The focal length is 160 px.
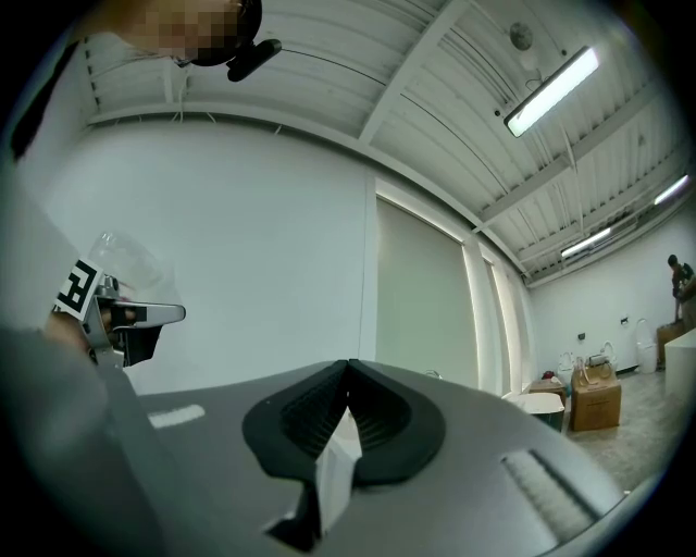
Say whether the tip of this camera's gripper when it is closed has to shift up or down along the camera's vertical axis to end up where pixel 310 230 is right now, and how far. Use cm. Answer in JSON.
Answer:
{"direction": "up", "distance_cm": 30.2}

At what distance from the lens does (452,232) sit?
190.8cm

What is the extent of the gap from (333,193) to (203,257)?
862 mm

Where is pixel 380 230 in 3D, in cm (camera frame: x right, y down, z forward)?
(26.8, -39.1, 137.3)

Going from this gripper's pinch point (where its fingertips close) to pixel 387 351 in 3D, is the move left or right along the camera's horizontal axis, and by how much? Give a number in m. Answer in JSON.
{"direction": "right", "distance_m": 0.260}

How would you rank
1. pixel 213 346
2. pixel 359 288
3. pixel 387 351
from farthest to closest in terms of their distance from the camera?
pixel 387 351 > pixel 359 288 > pixel 213 346

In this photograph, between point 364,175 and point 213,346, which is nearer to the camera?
point 213,346

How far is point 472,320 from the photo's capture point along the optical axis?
5.195ft

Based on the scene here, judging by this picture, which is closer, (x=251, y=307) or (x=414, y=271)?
(x=251, y=307)

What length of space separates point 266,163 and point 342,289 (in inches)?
39.12

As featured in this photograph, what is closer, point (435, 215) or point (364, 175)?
point (364, 175)

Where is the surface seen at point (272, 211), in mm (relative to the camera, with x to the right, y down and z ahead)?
(-417, -348, 815)

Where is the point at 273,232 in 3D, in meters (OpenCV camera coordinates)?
(-0.383, -0.219, 0.777)

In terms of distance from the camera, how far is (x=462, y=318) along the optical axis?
1.50 meters

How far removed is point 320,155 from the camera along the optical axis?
1.18m

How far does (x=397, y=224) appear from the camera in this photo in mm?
1519

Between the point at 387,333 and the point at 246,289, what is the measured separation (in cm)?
87.5

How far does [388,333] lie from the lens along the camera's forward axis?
41.44 inches

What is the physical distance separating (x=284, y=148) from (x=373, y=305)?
1.33 meters

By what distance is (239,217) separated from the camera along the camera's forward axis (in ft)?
2.39

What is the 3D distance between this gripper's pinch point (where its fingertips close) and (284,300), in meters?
0.64

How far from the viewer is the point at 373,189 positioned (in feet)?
4.15

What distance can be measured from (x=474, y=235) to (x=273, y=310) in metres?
2.63

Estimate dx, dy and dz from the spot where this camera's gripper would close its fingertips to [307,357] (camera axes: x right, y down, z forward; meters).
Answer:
(-0.168, 0.291, 0.530)

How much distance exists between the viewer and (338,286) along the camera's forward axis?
81.8 cm

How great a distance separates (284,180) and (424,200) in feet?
4.68

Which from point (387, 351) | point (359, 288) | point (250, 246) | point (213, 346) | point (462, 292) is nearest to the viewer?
point (213, 346)
